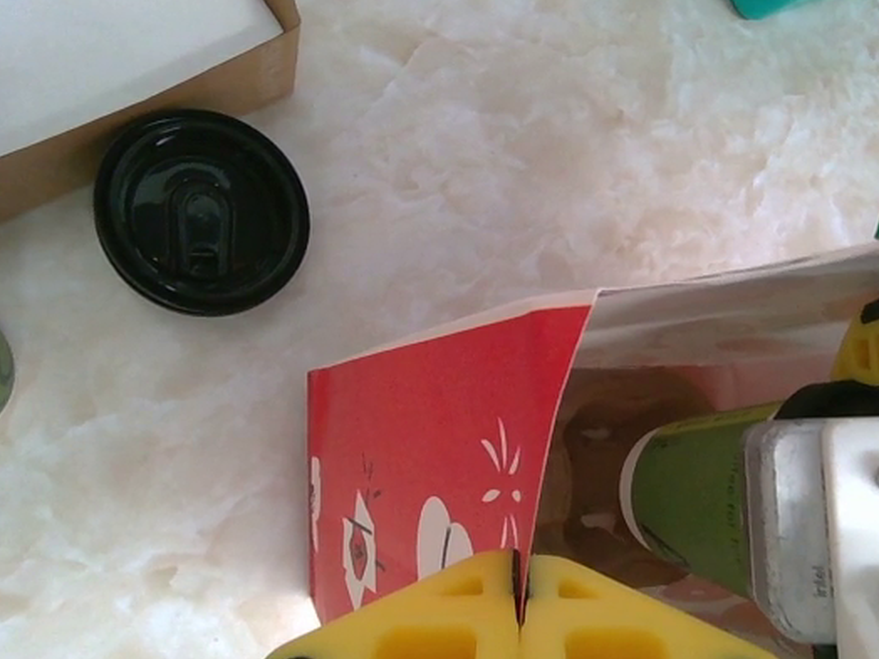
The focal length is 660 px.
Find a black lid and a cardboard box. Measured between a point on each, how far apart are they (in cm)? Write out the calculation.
Black lid: at (202, 205), depth ≈ 30.3 cm
Cardboard box: at (56, 166), depth ≈ 27.6 cm
Offset across the image ≈ 5.1 cm
Depth offset = 30.3 - 27.6 = 2.7 cm
Distance = √(offset across the image² + depth offset²) = √(5.1² + 2.7²) = 5.8 cm
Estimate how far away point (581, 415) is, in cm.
34.4
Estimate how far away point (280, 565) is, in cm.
31.3
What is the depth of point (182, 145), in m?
0.29
